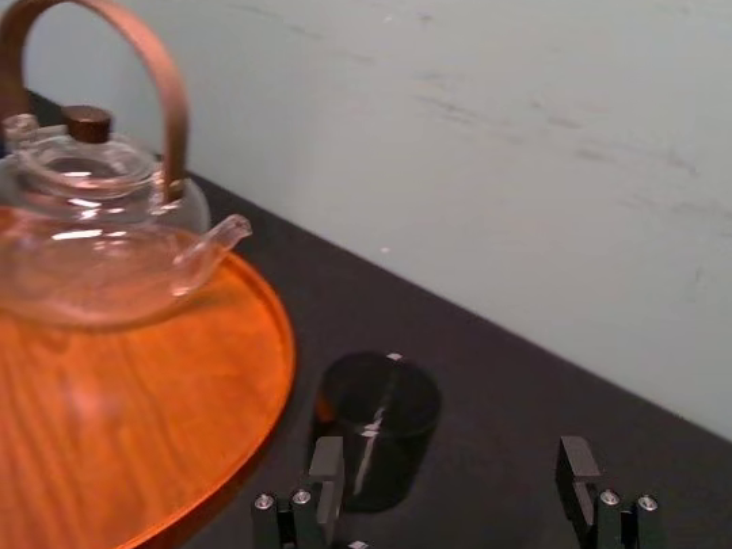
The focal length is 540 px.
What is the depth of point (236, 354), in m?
0.35
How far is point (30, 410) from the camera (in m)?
0.28
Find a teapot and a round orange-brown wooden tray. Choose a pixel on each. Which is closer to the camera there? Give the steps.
Teapot: pixel (106, 243), depth ≈ 31.5 cm
Round orange-brown wooden tray: pixel (129, 430), depth ≈ 28.1 cm
Depths: 28.1 < 31.5
Closer: round orange-brown wooden tray
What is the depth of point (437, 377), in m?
0.40
